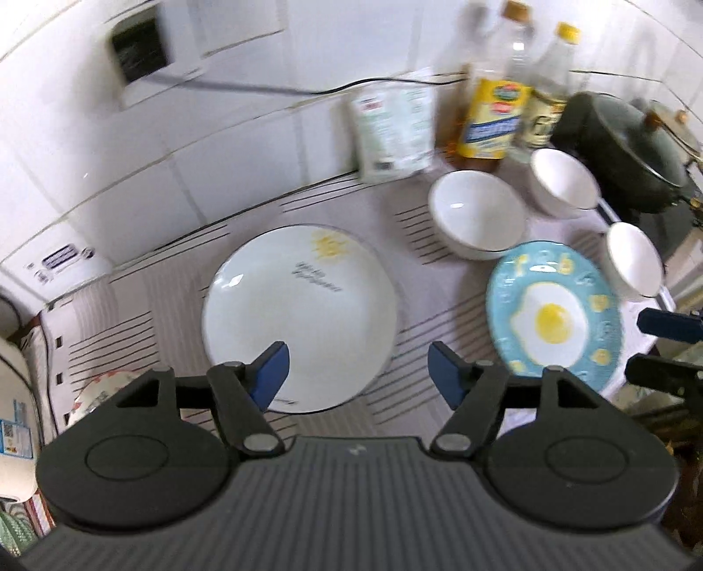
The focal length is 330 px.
Input: quick q: the striped mat at 145,334 farther from cam than the spot at pixel 350,20?
Output: Yes.
Input: So how far away from us is the spot at pixel 244,79 in this picture, in cm? No need to be exact.
Output: 29
Input: How much is the distance from the striped mat at 145,334 to the sun drawing at 330,247, in cm? No need to be exact.
Output: 26
Input: What's the distance from my viewpoint to the sun drawing at 330,247, in cm? No need to be exact.
Output: 37
Input: Can you measure the spot at pixel 506,96 to the spot at pixel 396,210, in cm? No need to be exact.
Output: 22
Input: How far does the camera sit from the spot at pixel 535,251, in cm? No need to be exact.
Output: 37
